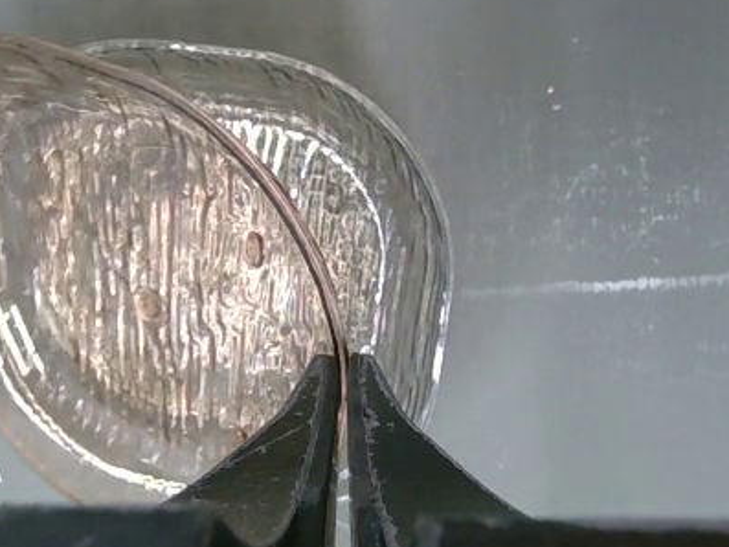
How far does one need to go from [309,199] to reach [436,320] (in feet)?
0.184

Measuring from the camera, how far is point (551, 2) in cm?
19.8

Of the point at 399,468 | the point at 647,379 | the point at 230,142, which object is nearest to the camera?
the point at 399,468

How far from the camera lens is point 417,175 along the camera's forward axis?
217mm

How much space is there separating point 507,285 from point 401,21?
8.6 centimetres

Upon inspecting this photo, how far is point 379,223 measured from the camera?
22.2 cm

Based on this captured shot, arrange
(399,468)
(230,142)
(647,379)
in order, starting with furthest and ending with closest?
(647,379), (230,142), (399,468)

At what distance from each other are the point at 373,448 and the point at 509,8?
149mm

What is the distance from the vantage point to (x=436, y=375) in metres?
0.239

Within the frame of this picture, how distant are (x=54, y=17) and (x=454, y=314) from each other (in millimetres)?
153

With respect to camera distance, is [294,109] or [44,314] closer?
[294,109]

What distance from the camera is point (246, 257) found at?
22.1 cm

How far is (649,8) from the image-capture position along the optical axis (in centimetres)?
19.6

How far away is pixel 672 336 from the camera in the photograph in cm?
22.7

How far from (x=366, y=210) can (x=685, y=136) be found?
0.095m

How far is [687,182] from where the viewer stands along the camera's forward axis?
0.210m

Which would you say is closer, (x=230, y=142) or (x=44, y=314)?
(x=230, y=142)

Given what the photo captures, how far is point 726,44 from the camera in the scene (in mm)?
197

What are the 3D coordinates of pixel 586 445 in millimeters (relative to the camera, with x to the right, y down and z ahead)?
(75, 58, 243)

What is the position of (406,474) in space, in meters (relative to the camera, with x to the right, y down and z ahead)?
(0.005, 0.024, 0.086)

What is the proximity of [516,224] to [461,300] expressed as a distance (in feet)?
0.098

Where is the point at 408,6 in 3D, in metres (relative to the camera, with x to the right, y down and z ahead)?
(0.012, -0.076, 0.203)

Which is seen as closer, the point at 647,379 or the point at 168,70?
the point at 168,70
